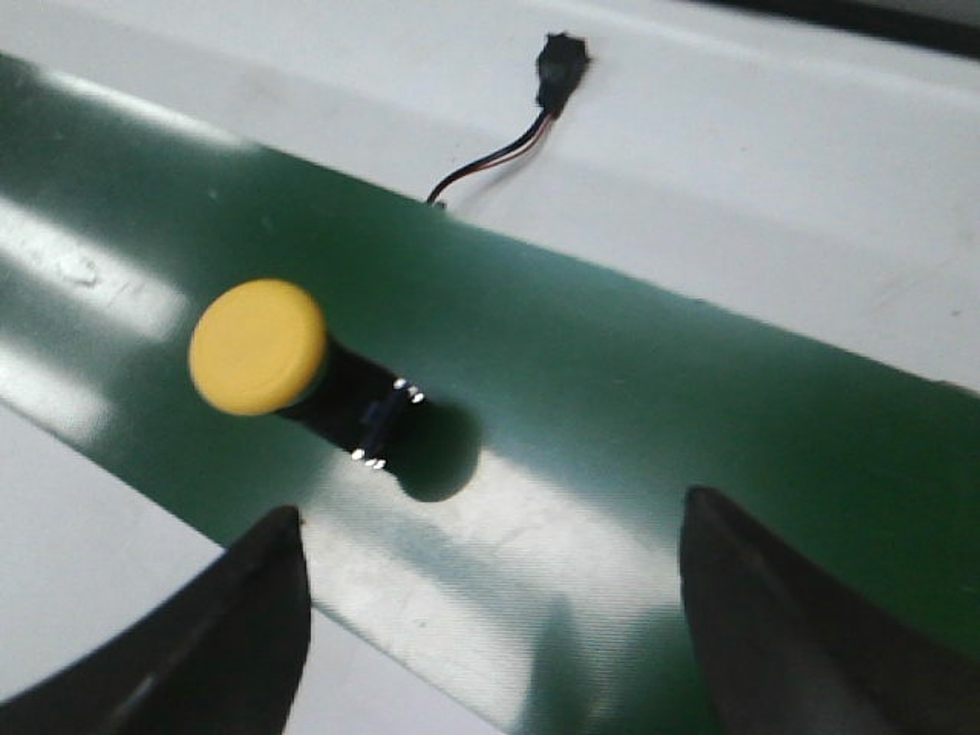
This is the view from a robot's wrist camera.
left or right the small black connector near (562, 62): right
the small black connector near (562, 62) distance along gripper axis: 287 mm
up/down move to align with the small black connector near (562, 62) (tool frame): up by 73 mm
